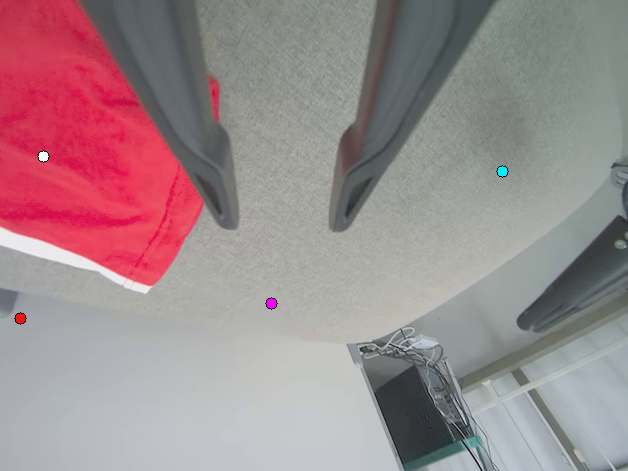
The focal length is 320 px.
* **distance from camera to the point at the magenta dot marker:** 40.2 centimeters
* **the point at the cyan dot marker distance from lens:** 32.3 centimeters
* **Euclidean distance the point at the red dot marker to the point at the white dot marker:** 50.1 centimeters
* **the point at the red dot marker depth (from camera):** 46.1 centimeters
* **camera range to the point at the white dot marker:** 13.9 centimeters
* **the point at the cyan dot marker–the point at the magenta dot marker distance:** 28.7 centimeters
